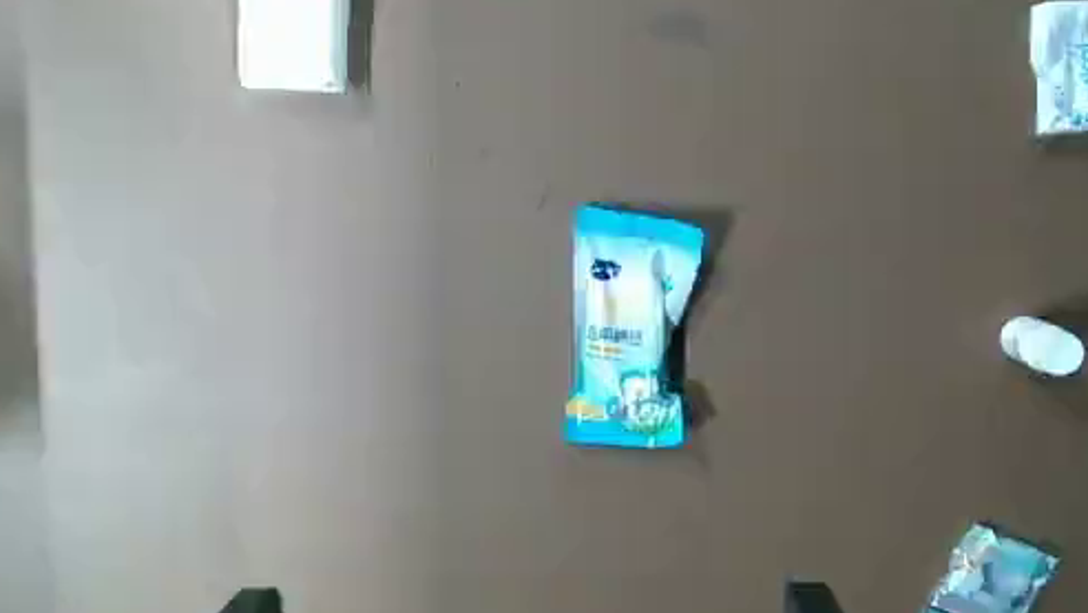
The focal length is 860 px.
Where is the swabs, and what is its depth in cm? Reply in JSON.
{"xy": [620, 355], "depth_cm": 61.8}
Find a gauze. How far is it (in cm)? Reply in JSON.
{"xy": [295, 23], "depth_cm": 58.4}
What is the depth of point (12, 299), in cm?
64.3
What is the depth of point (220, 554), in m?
0.669
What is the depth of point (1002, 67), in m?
0.597
